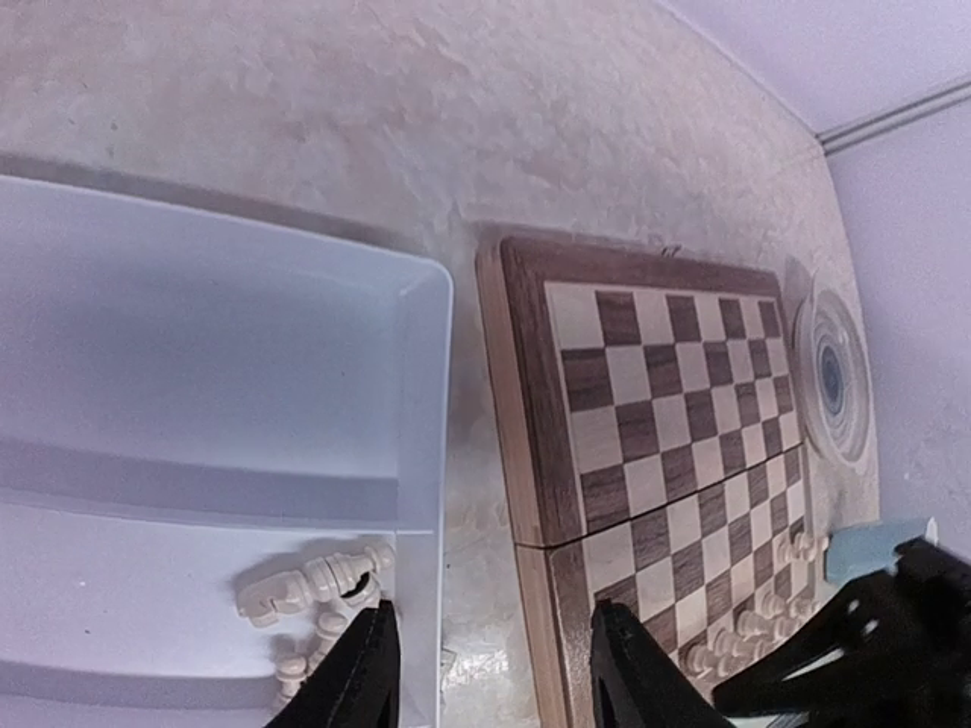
### If I wanted my jaws lined up with the chessboard at x=653, y=436, how far would I slide sideways?
1. 8.9 centimeters to the left
2. 8.9 centimeters to the right
2.

### By how much should the gripper move forward to bring its tips level with the chessboard at x=653, y=436?
1. 17.0 centimeters
2. 11.3 centimeters
3. 7.4 centimeters
1.

### Where along the depth axis is the white rectangular plastic tray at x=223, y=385, counting from the camera?
1. 79.2 centimeters
2. 49.0 centimeters
3. 30.2 centimeters
4. 18.7 centimeters
4.

### How far left/right must the TCP travel to sit in line with the white rectangular plastic tray?
1. 10.1 centimeters to the left
2. 10.1 centimeters to the right
1.

